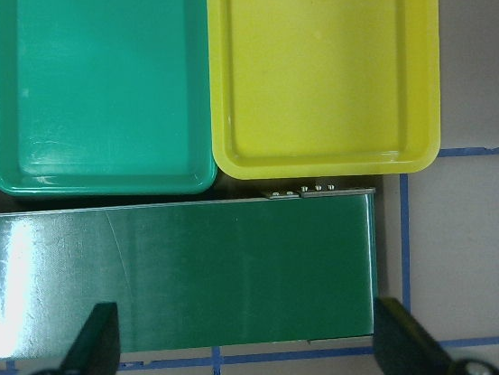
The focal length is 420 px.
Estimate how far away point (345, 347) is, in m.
0.51
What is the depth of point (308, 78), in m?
0.51
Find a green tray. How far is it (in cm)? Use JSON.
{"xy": [100, 106], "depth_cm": 49.3}
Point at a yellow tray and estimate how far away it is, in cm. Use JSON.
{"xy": [323, 27], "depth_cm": 50.4}
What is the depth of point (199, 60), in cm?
48.8
